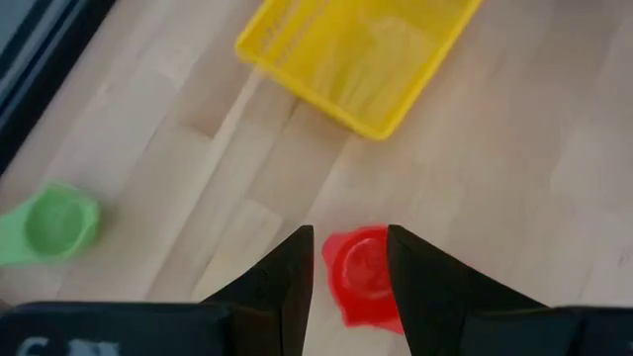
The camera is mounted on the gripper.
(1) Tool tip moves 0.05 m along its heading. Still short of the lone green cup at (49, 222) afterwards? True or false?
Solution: True.
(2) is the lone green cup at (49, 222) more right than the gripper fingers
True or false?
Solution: False.
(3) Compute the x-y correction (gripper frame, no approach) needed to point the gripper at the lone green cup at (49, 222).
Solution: 0.215 m to the left / 0.056 m down.
